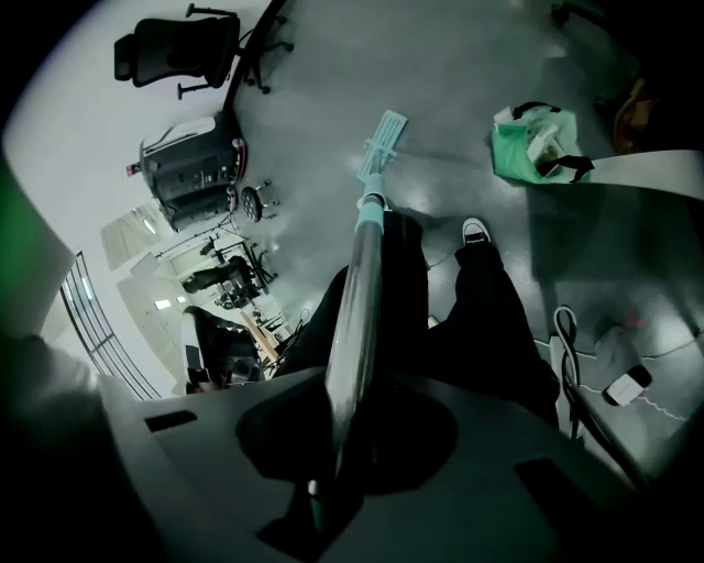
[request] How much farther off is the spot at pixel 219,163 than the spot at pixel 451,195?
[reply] I'd say 0.60 metres.
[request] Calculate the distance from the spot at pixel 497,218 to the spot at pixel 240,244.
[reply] 3.46 metres or so.
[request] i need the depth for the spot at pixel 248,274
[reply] 2.04 metres or so.
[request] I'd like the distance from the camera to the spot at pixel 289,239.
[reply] The camera is 1.55 metres from the spot at pixel 289,239.
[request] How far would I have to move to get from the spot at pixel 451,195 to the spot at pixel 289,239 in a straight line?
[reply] Roughly 1.41 metres in a straight line.
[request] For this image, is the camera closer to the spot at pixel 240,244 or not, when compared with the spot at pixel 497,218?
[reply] no
